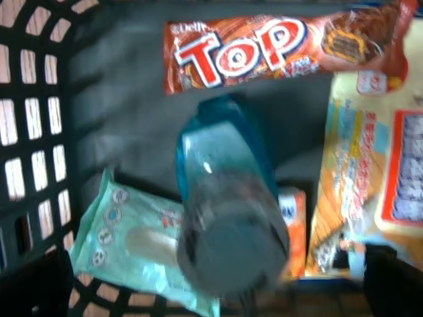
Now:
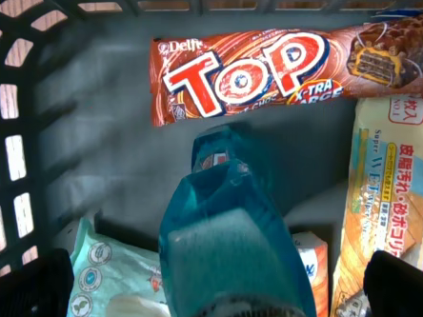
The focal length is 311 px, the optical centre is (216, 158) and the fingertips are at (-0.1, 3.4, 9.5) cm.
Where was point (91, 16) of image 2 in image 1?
[118, 2]
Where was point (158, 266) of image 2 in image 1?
[167, 208]
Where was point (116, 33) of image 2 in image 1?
[137, 17]
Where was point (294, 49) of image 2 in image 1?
[280, 31]
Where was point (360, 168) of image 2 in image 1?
[334, 132]
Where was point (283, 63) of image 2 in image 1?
[271, 43]
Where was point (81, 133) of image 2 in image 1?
[105, 99]
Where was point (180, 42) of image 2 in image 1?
[188, 24]
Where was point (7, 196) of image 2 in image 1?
[48, 144]
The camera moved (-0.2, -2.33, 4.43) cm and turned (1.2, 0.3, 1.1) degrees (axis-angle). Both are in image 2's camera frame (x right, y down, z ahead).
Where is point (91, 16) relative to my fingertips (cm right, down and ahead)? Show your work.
Match in image 1: (118, 2)
Lens distortion: small
Corrected for the turn = (118, 2) rotated by (-1.2, -0.3, -1.1) degrees = (114, 12)
Shift in x = 114 - 91 = 23 px
Pixels from centre = 114 - 216 = -102 px
Depth = (focal length * move right - pixels from centre * move ahead) / shift = (311 * (-0.2) - (-102) * 4.43) / 23 = (-62.2 - (-451.86)) / 23 = 389.66 / 23 = 16.9 cm
Right of the camera ~ -6.9 cm
Down from the camera ~ -7.9 cm
Offset = (right, down, depth) - fingertips = (-6.9, -7.9, 16.9) - (-0.1, 3.4, 9.5) = (-6.8, -11.3, 7.4) cm
Is that point where the fingertips would close? no
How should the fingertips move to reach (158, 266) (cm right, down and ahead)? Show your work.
Match in image 1: (167, 208)
Lens distortion: small
Corrected for the turn = (167, 208) rotated by (-1.2, -0.3, -1.1) degrees = (166, 216)
Shift in y = 216 - 266 = -50 px
Pixels from centre = 216 - 158 = 58 px
Depth = (focal length * move down - pixels from centre * move ahead) / shift = (311 * (-2.33) - 58 * 4.43) / (-50) = (-724.63 - 256.94) / (-50) = -981.57 / (-50) = 19.6 cm
Right of the camera = (x - centre x) * depth / focal length = (158 - 216) * 19.6 / 311 = -3.7 cm
Down from the camera = (y - centre y) * depth / focal length = (266 - 158) * 19.6 / 311 = 6.8 cm
Offset = (right, down, depth) - fingertips = (-3.7, 6.8, 19.6) - (-0.1, 3.4, 9.5) = (-3.6, 3.4, 10.1) cm
Is that point where the fingertips would close? no
